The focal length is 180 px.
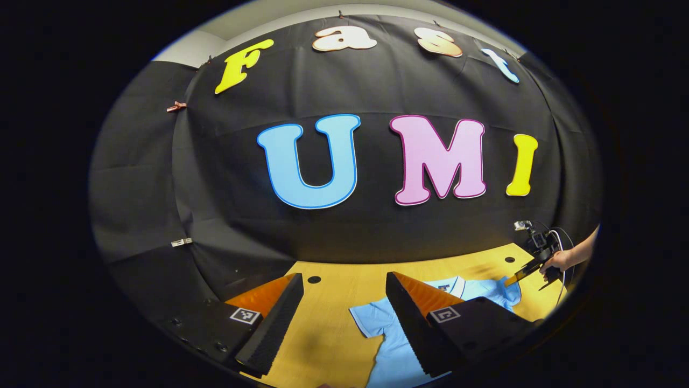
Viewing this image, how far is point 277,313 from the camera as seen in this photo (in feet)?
0.247

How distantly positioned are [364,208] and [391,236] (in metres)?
0.160

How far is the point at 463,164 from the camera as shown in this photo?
0.450m

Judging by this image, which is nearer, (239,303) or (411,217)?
(239,303)

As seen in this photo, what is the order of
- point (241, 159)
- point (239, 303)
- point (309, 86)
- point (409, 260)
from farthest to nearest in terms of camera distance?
point (409, 260) > point (241, 159) > point (309, 86) > point (239, 303)

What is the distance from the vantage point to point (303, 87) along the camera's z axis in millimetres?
433

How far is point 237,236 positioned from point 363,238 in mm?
521

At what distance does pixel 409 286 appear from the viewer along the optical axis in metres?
0.108

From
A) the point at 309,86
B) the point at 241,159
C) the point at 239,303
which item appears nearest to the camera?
the point at 239,303

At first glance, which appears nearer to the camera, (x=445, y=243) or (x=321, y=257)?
(x=445, y=243)

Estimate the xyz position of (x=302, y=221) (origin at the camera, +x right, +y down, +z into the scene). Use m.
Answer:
(-0.143, 0.094, 0.573)

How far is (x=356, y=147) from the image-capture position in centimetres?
47.7

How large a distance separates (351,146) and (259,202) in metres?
0.384

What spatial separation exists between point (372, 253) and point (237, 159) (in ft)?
2.111

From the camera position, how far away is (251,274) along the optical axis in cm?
64.1

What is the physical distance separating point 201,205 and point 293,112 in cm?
58.5

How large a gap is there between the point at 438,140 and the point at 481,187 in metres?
0.249

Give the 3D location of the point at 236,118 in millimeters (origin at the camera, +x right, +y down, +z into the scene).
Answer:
(-395, -327, 476)

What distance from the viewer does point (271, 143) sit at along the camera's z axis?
0.492 metres

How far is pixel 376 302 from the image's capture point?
43.6 centimetres

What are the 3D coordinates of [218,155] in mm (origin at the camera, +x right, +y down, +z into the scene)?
(-494, -187, 522)

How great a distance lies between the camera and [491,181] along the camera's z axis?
45.2 centimetres

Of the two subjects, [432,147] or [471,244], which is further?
[471,244]
